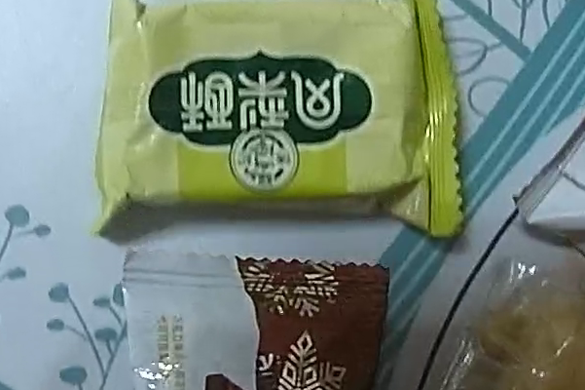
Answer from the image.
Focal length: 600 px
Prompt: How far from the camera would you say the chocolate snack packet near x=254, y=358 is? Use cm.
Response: 10.1

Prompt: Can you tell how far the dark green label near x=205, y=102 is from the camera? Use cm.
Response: 10.5

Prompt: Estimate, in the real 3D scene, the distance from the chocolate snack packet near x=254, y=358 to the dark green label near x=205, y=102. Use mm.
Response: 46

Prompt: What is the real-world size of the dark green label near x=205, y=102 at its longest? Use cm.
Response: 4.1

